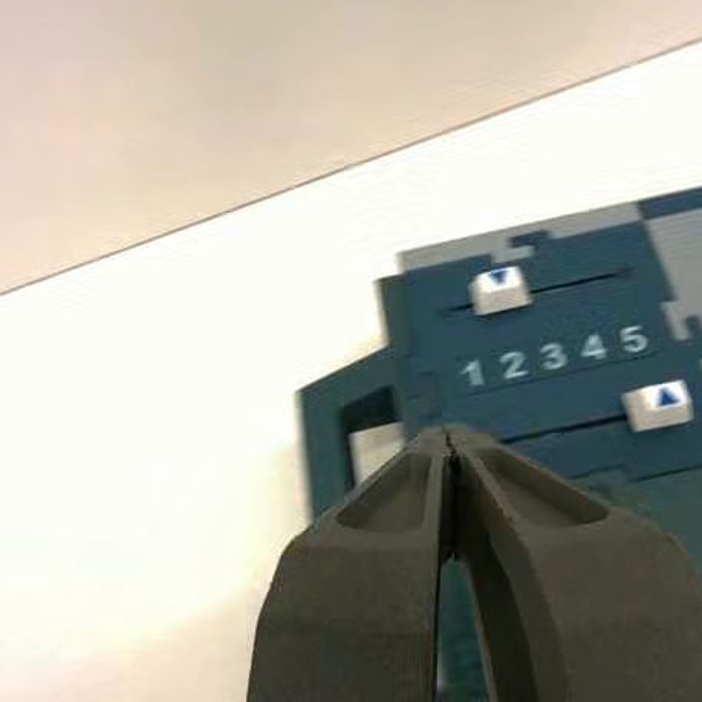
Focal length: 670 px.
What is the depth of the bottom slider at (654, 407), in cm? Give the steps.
Real span ≈ 2.0 cm
Endpoints: (628, 414), (690, 398)
Span in the image = √((690 − 628)² + (414 − 398)²) = 64 px
Depth = focal length × real span / span in the image = 670 × 2.0 / 64 = 20.9 cm
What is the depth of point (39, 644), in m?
0.308
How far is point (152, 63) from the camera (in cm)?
31.7
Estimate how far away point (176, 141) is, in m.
0.354
